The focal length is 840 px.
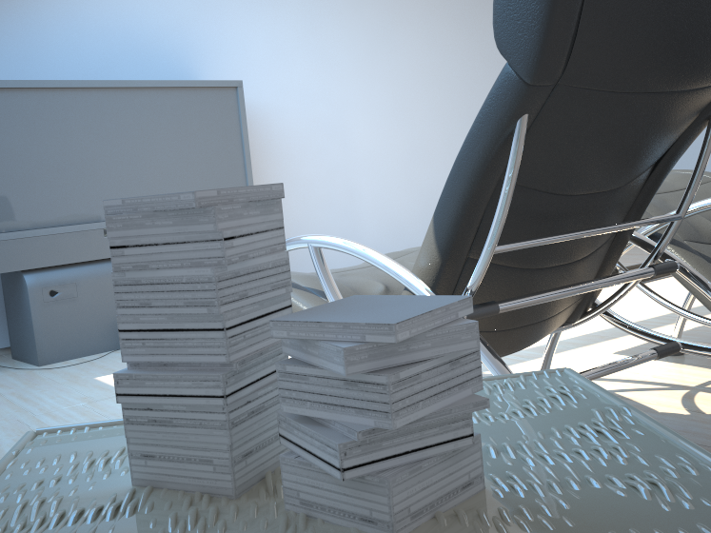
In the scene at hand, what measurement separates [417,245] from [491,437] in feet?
18.3

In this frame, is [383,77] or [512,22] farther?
[383,77]

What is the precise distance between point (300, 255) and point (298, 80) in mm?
1205

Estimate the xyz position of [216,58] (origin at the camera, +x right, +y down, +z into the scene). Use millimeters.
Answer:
(-896, -1341, 5430)

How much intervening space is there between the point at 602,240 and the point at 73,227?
3.18m

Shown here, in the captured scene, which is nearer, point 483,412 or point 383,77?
point 483,412

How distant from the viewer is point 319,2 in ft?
19.3

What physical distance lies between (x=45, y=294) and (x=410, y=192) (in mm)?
2993

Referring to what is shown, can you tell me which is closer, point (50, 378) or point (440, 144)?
point (50, 378)

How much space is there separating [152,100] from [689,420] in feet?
11.1

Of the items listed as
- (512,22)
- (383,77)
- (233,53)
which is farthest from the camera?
(383,77)

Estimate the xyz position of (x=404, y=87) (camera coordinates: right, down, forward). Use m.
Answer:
(0.37, -1.35, 6.34)

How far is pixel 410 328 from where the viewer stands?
673 mm

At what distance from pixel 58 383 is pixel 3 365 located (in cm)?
74

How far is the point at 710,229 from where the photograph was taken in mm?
2590

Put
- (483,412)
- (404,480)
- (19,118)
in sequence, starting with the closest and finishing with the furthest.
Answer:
1. (404,480)
2. (483,412)
3. (19,118)

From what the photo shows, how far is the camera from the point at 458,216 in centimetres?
169

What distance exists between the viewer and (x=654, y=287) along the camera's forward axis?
4.89 m

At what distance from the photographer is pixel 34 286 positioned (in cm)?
427

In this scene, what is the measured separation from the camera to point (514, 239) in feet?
5.91

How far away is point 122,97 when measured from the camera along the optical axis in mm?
4601

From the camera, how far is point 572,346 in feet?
11.7

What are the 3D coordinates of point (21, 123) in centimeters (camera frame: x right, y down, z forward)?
(-169, -72, 425)
